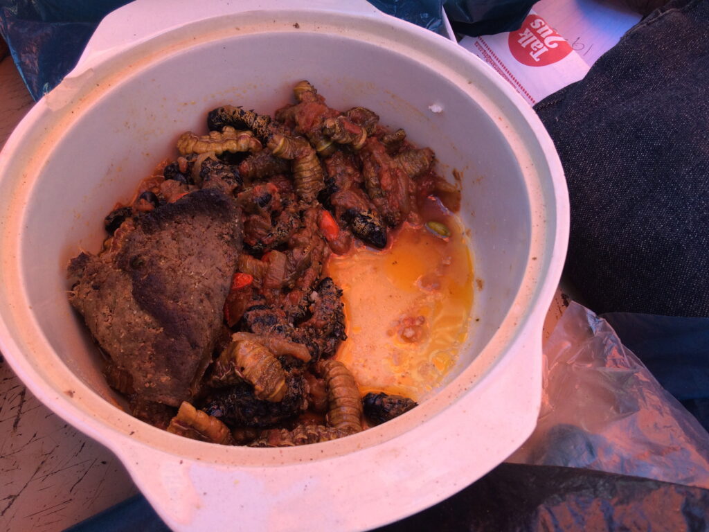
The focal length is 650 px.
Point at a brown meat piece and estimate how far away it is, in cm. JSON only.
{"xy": [163, 293], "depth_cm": 26.1}
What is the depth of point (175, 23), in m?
0.295
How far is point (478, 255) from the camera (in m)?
0.330
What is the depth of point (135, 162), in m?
0.315
